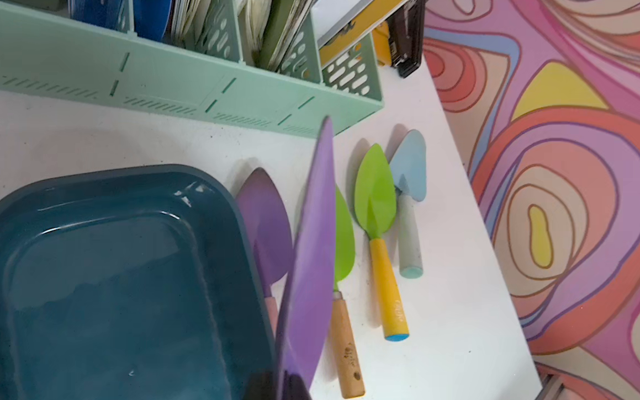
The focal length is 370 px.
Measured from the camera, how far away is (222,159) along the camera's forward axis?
1.125 ft

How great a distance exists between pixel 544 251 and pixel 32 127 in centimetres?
69.3

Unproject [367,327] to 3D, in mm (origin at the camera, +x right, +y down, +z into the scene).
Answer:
(48, 129, 417)

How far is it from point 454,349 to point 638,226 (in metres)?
0.290

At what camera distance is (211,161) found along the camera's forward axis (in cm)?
33.5

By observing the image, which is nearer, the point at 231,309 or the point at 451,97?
the point at 231,309

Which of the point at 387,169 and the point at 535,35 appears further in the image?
the point at 535,35

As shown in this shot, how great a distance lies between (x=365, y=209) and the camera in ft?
1.492

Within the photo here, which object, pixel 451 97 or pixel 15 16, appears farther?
pixel 451 97

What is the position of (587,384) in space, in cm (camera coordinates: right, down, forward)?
(40.0, 26.2, 63.5)

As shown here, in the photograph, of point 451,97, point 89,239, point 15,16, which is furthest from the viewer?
point 451,97

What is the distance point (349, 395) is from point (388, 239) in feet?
0.610

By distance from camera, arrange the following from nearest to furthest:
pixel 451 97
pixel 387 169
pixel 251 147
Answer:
pixel 251 147 → pixel 387 169 → pixel 451 97

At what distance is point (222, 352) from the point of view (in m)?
0.299

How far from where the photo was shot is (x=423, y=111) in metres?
0.593

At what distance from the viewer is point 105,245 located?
0.848 feet

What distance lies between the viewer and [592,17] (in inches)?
21.16

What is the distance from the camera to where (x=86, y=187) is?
0.712 ft

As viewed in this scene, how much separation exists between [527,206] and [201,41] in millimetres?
555

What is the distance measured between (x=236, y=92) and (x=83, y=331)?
20.4 centimetres

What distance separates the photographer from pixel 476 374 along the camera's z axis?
519 millimetres

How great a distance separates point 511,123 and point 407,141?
0.213 metres

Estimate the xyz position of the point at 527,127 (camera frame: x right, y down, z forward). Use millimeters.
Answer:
(313, -106, 619)
